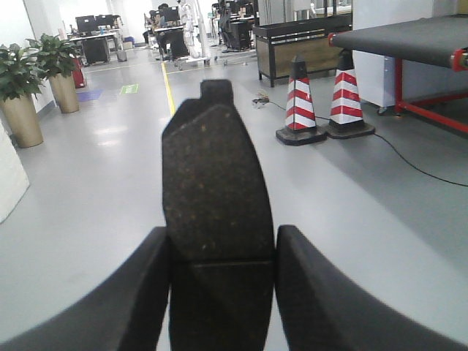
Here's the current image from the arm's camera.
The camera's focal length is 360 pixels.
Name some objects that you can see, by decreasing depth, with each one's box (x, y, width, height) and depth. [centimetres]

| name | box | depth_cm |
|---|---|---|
| red white traffic cone | [326, 49, 49, 90] | 285.6 |
| red white traffic cone | [276, 56, 50, 90] | 285.4 |
| black office chair | [276, 226, 192, 125] | 8.2 |
| black office chair | [0, 227, 170, 124] | 7.8 |

